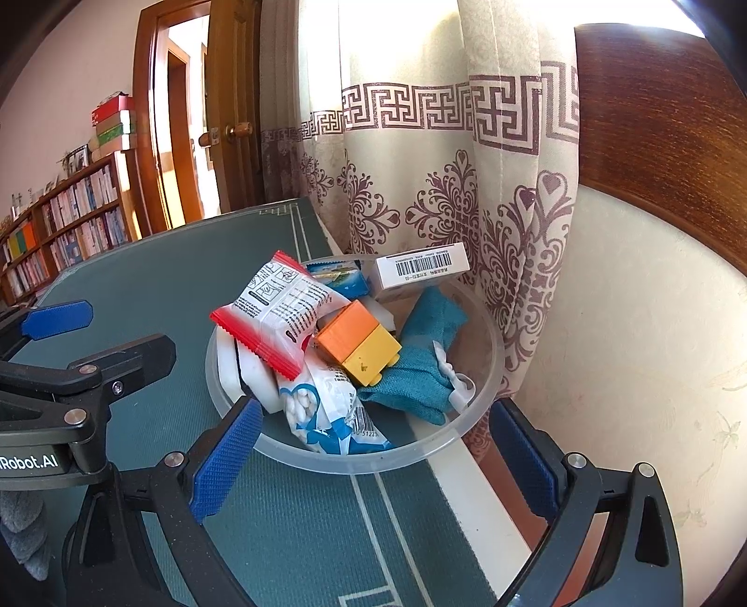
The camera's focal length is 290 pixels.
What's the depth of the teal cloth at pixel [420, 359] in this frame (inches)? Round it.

7 inches or so.

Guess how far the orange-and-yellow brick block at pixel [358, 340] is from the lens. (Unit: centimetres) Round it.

Estimated at 16 centimetres.

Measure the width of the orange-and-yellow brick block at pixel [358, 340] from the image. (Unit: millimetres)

I'd say 38 millimetres.

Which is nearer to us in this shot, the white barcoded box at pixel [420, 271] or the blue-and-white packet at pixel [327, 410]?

The blue-and-white packet is nearer the lens.

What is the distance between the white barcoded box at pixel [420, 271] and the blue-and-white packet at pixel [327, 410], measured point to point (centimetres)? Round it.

Estimated: 10 centimetres.

